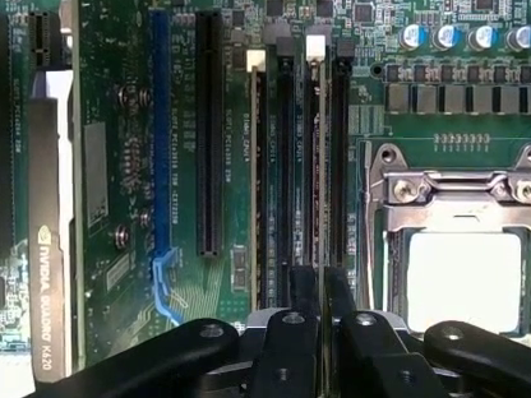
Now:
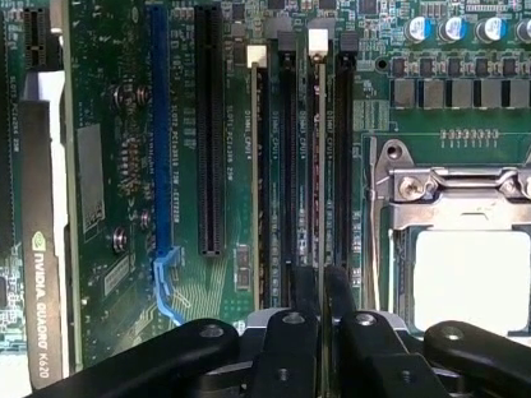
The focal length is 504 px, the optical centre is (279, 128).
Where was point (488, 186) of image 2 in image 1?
[479, 190]
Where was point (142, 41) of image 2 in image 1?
[145, 45]
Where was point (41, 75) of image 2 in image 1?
[49, 74]
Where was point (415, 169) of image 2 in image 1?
[409, 172]
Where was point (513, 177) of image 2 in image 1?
[504, 181]
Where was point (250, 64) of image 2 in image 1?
[250, 68]
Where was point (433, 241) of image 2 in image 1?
[426, 243]
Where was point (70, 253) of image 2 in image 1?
[75, 246]
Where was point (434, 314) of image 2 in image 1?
[429, 315]
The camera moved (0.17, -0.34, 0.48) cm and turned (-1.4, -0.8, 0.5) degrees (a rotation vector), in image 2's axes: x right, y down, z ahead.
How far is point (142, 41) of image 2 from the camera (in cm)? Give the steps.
In image 1: (145, 45)
Lens distortion: small
With the camera's turn undone = (145, 45) rotated by (1.4, 0.8, -0.5) degrees = (151, 34)
Disparity in x = 151 − 142 = 9 px, too small to triangulate
Depth by eye ≈ 16.6 cm
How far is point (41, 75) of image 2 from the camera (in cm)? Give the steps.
In image 1: (49, 74)
Lens distortion: small
With the camera's turn undone = (49, 74) rotated by (1.4, 0.8, -0.5) degrees = (56, 64)
Disparity in x = 56 − 41 = 15 px
Pixels from centre = 56 − 279 = -223 px
Depth = (focal length × move right − pixels from centre × move ahead) / disparity = (504 × 0.17 − (-223) × 0.48) / 15 = (85.68 − (-107.04)) / 15 = 192.72 / 15 = 12.8 cm
